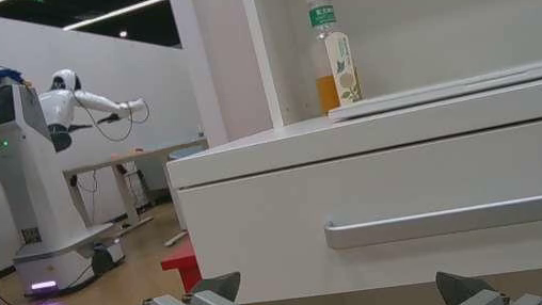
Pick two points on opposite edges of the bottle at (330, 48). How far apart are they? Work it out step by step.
True size ≈ 6.1 cm
Edges: (311, 52), (349, 45)
Size in pixels = √((349 − 311)² + (52 − 45)²) = 39 px
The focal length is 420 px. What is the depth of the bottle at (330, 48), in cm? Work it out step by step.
Depth = focal length × true size / size in pixels = 420 × 6.1 / 39 = 65.7 cm
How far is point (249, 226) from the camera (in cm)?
37.3
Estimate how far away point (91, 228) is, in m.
2.81
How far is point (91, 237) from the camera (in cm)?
266.8
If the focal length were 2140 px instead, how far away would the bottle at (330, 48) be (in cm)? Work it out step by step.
Depth = focal length × true size / size in pixels = 2140 × 6.1 / 39 = 334.7 cm
